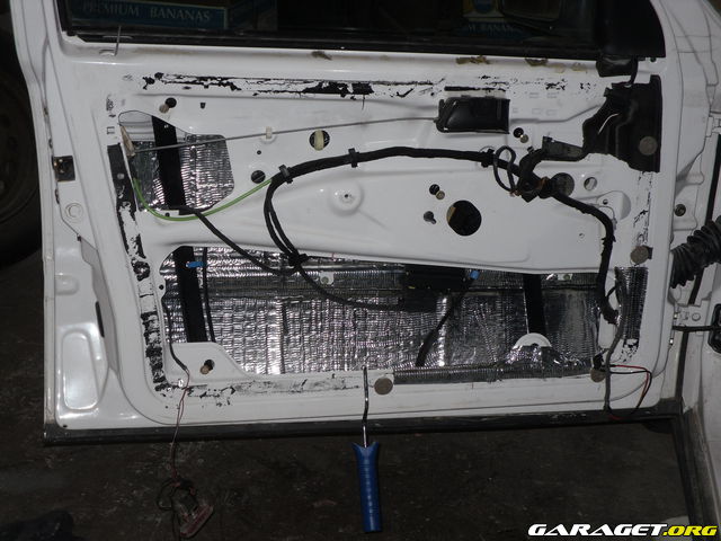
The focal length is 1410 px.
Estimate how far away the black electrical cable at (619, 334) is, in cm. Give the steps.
Endpoints: (620, 271), (619, 420)
True size ≈ 24.5 cm
Apparent size = √((620 − 619)² + (420 − 271)²) = 149 px
Distance from the camera = focal length × true size ÷ apparent size = 1410 × 24.5 ÷ 149 = 231.8 cm
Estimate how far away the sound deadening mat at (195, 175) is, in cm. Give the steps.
Endpoints: (133, 173), (232, 173)
True size ≈ 15.3 cm
Apparent size = 232 − 133 = 99 px
Distance from the camera = focal length × true size ÷ apparent size = 1410 × 15.3 ÷ 99 = 217.9 cm
